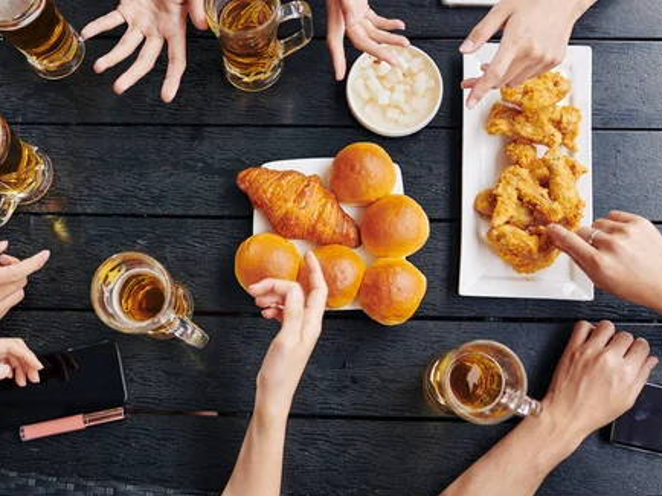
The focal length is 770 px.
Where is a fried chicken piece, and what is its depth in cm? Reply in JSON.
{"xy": [565, 186], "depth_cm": 85.3}
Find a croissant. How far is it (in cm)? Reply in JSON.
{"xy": [299, 206], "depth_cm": 84.7}
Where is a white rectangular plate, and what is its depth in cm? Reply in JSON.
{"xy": [487, 173], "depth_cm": 89.6}
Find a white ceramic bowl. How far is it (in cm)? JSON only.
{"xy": [398, 127], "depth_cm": 89.5}
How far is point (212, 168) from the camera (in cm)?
92.3
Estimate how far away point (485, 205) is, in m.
0.871
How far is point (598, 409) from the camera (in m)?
0.830
